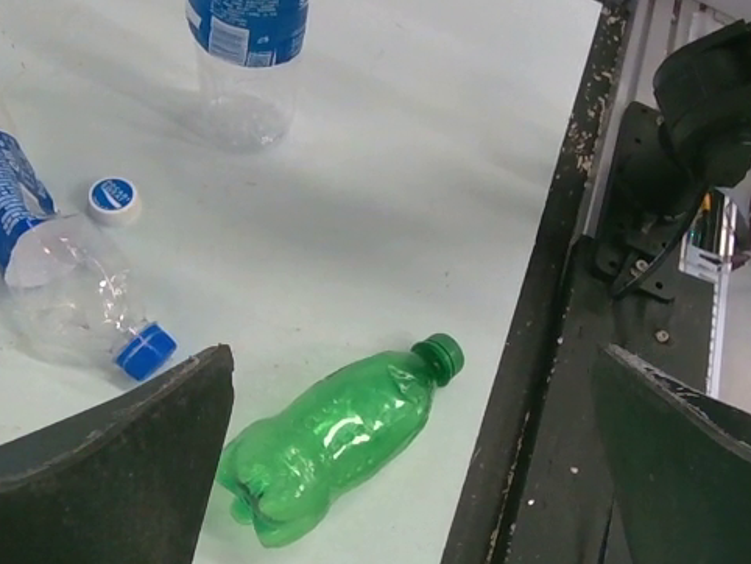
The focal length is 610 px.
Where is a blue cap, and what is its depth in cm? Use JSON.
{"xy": [145, 351], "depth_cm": 34.3}
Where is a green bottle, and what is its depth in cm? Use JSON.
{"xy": [327, 444], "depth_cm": 30.9}
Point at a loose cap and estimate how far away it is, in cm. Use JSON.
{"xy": [114, 198], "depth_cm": 39.1}
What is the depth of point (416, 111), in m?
0.508
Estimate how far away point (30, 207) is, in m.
0.332
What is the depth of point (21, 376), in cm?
34.3
